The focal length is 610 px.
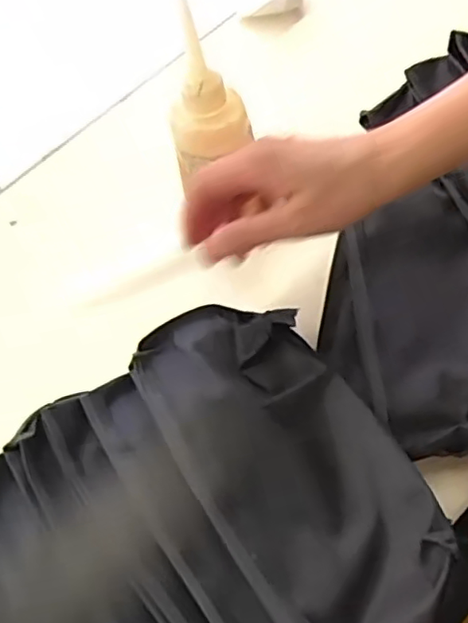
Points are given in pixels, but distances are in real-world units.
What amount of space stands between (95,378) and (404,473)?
0.312m

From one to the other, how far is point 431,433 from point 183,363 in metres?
0.167

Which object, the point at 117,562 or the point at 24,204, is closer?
the point at 117,562

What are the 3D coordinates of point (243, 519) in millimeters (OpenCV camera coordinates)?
(6, 119, 344)

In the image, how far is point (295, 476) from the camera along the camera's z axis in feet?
1.190

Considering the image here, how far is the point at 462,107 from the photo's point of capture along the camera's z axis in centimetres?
34.8

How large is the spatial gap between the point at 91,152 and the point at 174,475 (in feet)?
1.048

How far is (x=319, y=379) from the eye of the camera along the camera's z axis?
38.9cm

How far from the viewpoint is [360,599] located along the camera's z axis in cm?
32.2

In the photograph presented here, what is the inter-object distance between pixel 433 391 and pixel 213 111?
0.242m

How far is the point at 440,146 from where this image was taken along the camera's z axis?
1.164 feet

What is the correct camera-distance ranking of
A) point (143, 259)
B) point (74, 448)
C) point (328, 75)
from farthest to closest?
point (328, 75) > point (143, 259) > point (74, 448)

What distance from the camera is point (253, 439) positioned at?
368mm

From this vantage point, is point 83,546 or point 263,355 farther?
point 263,355

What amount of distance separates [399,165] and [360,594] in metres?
0.244

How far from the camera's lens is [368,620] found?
1.032 ft

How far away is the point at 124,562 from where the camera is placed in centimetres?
34.9

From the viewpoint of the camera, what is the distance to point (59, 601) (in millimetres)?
339

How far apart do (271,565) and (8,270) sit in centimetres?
34.6

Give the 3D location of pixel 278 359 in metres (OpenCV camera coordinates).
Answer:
(0.030, 0.032, 0.406)

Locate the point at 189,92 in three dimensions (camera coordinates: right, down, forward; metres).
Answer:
(-0.030, -0.146, 0.420)

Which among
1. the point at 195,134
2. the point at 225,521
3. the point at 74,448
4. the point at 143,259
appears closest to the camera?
the point at 225,521

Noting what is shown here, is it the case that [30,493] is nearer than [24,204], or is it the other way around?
[30,493]
